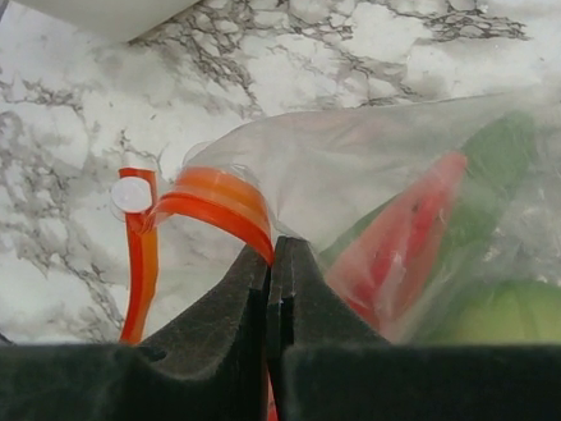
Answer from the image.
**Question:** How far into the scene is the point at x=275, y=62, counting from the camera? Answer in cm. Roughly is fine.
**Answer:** ~43 centimetres

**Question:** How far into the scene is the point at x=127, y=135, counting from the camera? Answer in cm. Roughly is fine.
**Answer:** ~50 centimetres

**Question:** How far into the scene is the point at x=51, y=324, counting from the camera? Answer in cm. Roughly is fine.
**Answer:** ~50 centimetres

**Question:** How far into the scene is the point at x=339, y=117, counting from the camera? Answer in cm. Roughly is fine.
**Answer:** ~40 centimetres

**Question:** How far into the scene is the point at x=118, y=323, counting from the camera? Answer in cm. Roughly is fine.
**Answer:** ~47 centimetres

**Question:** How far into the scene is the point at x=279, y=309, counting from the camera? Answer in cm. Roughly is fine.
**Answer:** ~10 centimetres

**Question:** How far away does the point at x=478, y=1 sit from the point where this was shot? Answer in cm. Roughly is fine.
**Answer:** ~36 centimetres

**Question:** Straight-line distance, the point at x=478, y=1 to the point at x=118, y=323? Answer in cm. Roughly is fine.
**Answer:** ~37 centimetres

